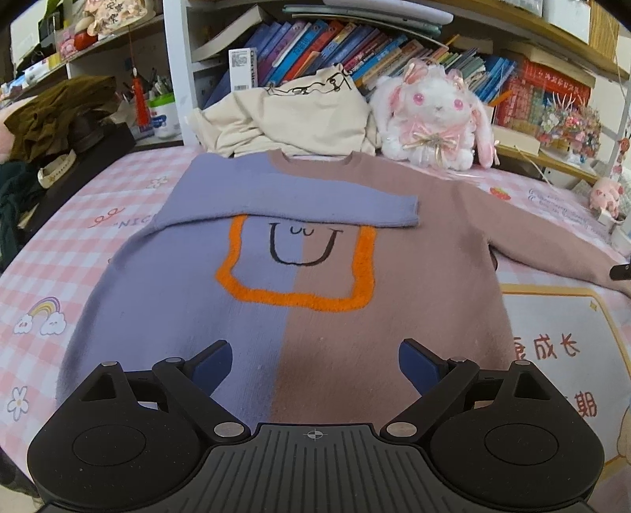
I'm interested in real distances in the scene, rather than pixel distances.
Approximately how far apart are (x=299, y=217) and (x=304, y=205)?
0.03m

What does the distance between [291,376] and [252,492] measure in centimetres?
14.2

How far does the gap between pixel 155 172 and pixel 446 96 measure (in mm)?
484

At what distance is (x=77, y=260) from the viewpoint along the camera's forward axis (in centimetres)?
27.7

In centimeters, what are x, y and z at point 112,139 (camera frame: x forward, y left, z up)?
(48.7, 45.1, 29.4)

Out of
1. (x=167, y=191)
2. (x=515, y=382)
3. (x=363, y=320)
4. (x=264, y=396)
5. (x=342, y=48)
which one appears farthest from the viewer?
(x=342, y=48)

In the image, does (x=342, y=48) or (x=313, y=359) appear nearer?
(x=313, y=359)

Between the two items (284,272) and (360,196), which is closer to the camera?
(284,272)

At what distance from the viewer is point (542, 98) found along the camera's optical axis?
38.8 cm

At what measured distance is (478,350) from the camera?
193mm

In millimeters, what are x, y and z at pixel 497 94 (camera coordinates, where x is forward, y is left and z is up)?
(423, -359, 353)

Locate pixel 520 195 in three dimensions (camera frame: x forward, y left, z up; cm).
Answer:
(39.0, -33.6, 12.7)

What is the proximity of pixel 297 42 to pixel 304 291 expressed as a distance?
19.25 inches

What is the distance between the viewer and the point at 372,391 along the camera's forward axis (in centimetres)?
17.3

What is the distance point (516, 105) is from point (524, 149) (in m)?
0.09

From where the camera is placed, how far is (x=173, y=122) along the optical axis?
546 mm

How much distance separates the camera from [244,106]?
0.44 meters

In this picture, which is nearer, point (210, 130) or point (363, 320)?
point (363, 320)

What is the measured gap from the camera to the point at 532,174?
0.46 metres

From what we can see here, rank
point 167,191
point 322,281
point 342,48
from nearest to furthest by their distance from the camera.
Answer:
point 322,281 < point 167,191 < point 342,48

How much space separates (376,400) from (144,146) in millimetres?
689

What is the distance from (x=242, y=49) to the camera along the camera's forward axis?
0.40m

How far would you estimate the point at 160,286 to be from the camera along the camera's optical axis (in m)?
0.24
